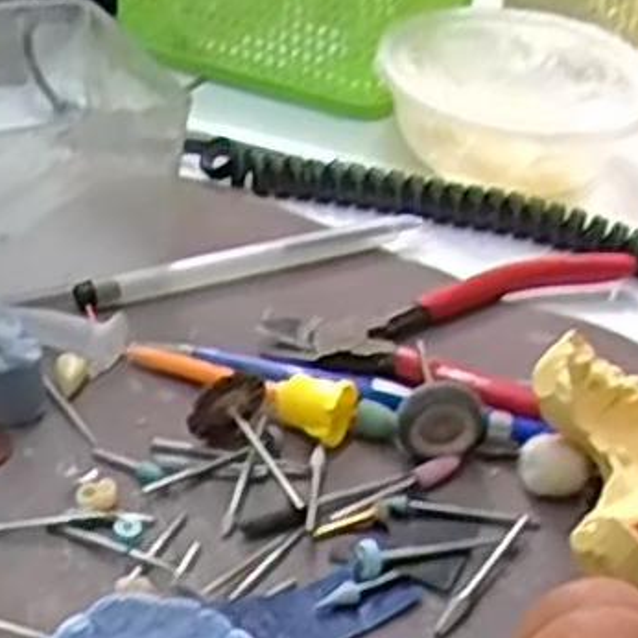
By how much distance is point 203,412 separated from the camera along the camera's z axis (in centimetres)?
35.1

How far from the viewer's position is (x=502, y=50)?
519mm

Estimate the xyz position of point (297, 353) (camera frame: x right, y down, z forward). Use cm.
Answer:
(-0.6, 1.0, 39.4)

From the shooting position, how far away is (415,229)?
0.465m

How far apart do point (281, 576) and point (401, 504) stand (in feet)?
0.137

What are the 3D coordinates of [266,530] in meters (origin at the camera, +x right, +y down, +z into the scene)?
(-0.014, 0.055, 0.335)

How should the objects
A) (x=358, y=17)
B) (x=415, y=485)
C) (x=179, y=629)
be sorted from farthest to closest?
(x=358, y=17) > (x=415, y=485) > (x=179, y=629)

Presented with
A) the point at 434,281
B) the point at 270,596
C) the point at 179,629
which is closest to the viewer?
the point at 179,629

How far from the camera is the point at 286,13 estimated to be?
0.533 meters

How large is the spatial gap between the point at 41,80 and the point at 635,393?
0.280m

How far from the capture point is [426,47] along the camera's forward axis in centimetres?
52.7

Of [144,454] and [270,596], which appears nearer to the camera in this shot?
[270,596]

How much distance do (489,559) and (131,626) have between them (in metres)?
0.107

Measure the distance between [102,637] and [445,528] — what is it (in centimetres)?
11.3

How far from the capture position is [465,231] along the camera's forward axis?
0.470 metres

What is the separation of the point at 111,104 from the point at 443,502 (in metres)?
0.192

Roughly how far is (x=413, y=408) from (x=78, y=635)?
13.3cm

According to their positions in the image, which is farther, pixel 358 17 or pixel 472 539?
pixel 358 17

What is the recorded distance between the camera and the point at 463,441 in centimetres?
36.1

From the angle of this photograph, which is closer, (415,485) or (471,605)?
(471,605)

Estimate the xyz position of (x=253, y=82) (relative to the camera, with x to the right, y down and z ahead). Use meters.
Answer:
(-0.027, -0.097, 0.549)

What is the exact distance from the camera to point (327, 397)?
361 millimetres

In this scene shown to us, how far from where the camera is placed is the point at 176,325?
0.412 m
